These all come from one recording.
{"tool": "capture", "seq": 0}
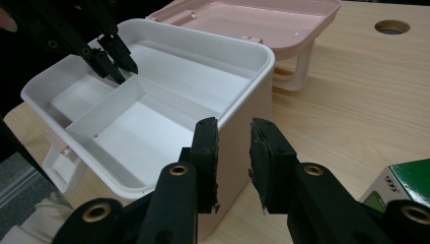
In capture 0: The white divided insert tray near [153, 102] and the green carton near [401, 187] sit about 0.205 meters from each other.
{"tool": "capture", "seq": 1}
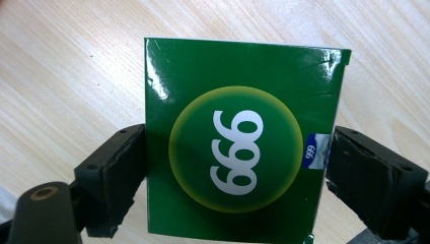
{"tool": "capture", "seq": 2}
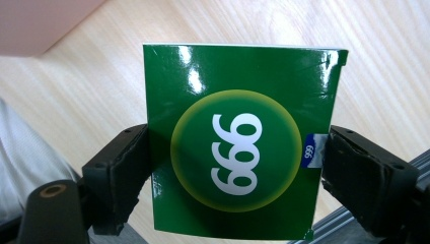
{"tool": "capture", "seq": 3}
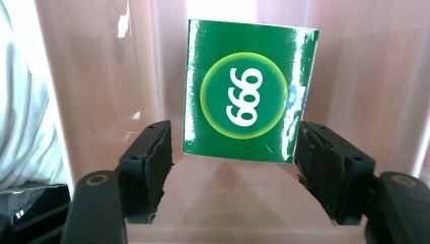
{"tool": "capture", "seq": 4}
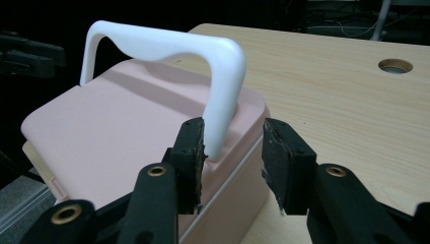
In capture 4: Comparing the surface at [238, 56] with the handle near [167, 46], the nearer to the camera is the surface at [238, 56].
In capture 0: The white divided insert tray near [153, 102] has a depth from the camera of 0.211 meters.
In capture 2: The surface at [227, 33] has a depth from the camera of 0.207 meters.
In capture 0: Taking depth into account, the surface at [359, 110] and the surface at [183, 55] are 0.233 meters apart.
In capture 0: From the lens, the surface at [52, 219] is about 0.348 meters away.
